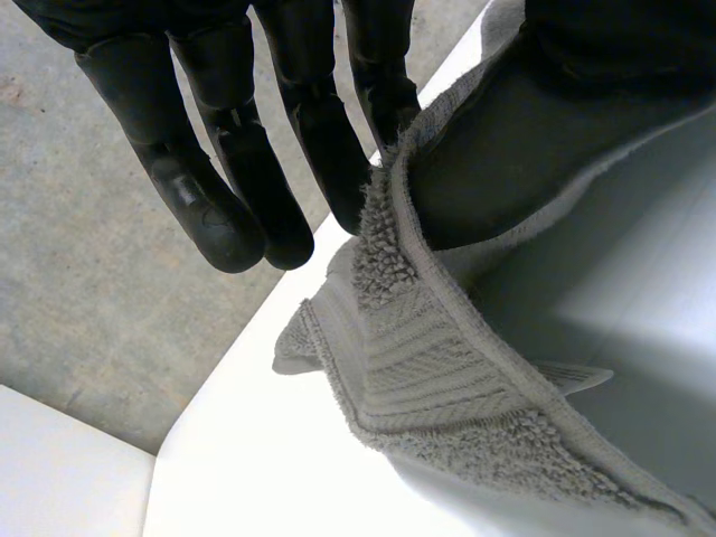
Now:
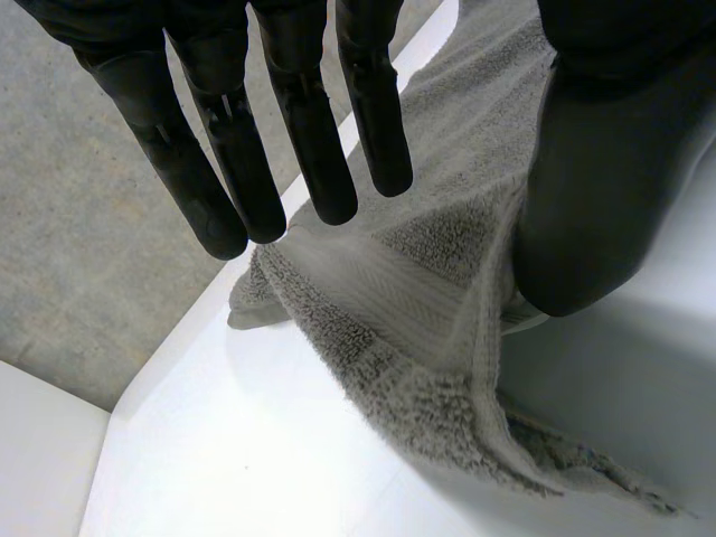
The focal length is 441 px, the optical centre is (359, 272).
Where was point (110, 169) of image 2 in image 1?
[150, 220]
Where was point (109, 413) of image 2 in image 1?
[154, 456]
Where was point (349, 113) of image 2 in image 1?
[375, 151]
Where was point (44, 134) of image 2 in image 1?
[90, 192]
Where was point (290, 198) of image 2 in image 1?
[322, 238]
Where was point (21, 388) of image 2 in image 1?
[73, 436]
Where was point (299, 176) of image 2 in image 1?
[329, 215]
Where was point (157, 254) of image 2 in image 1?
[196, 298]
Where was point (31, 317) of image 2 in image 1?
[80, 365]
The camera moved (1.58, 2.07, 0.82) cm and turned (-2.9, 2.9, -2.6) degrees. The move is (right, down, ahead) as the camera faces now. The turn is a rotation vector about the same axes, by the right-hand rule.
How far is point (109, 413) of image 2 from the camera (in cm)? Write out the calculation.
Match in image 1: (154, 456)
Lens distortion: small
With the camera's turn undone = (154, 456) rotated by (2.9, -2.9, 2.6) degrees = (123, 425)
Parallax in x = 123 - 109 = 14 px
Pixels from centre = 123 - 359 = -236 px
Depth = (focal length · move right - pixels from centre · move ahead) / parallax = (441 · 1.58 - (-236) · 0.82) / 14 = (696.78 - (-193.52)) / 14 = 890.3 / 14 = 63.6 cm
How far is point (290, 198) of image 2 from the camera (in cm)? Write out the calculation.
Match in image 1: (322, 238)
Lens distortion: small
With the camera's turn undone = (322, 238) rotated by (2.9, -2.9, 2.6) degrees = (301, 213)
Parallax in y = 213 - 198 = 15 px
Pixels from centre = 213 - 272 = -59 px
Depth = (focal length · move down - pixels from centre · move ahead) / parallax = (441 · 2.07 - (-59) · 0.82) / 15 = (912.87 - (-48.38)) / 15 = 961.25 / 15 = 64.1 cm
